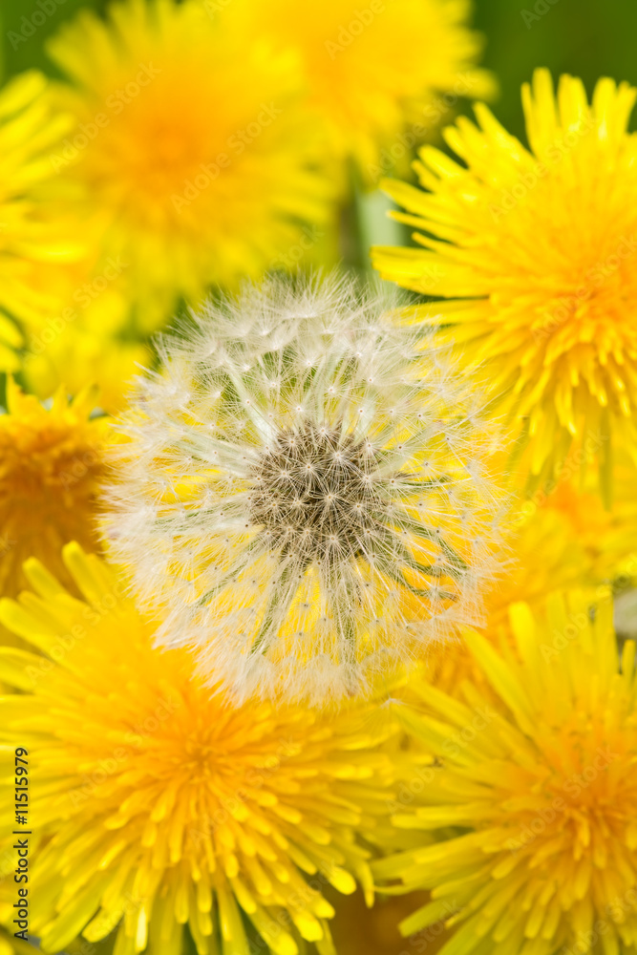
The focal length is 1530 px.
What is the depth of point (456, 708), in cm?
16.6
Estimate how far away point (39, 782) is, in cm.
16.6
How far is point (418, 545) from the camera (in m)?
0.160
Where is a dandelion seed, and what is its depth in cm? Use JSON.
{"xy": [307, 494], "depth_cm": 15.8}
